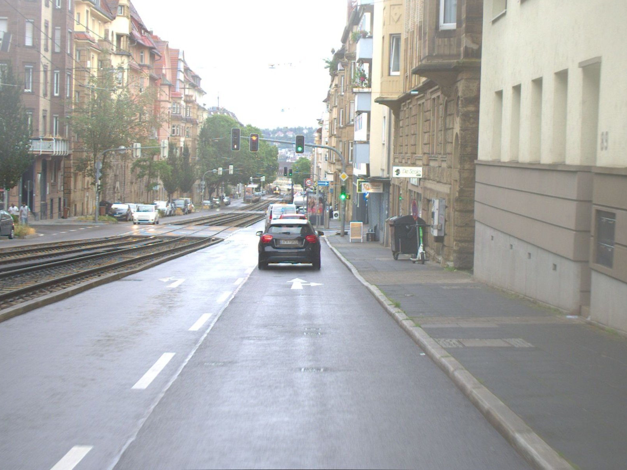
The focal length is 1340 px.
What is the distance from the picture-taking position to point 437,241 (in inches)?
1715

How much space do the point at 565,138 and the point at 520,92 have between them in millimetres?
4785

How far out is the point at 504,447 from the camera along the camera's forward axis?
909 centimetres

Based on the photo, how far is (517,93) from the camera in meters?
26.1

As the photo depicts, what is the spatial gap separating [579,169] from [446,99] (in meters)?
24.1

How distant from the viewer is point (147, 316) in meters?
19.6

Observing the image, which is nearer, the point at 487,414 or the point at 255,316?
the point at 487,414

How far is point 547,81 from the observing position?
2290 cm

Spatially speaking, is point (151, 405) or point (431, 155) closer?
point (151, 405)

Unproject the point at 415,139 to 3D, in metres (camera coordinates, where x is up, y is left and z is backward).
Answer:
(3.95, -4.26, -55.83)

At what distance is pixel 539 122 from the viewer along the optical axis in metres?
23.4

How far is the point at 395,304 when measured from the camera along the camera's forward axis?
2257cm

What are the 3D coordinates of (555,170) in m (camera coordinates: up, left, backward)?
(1.02, -3.82, -21.28)

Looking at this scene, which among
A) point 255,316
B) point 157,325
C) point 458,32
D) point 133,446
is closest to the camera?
point 133,446

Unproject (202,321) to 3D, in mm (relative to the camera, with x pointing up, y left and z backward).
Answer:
(-1240, 1592, -19297)

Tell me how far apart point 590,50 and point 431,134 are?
97.1 feet

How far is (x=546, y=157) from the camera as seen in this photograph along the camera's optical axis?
76.0ft

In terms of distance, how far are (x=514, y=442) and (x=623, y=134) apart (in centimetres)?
853

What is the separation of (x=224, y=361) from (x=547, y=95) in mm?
10841

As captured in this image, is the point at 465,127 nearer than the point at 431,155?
Yes

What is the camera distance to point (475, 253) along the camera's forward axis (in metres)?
34.6

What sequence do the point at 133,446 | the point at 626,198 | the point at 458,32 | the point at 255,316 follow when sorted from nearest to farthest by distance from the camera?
the point at 133,446 < the point at 626,198 < the point at 255,316 < the point at 458,32

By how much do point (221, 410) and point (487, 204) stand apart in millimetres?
19702
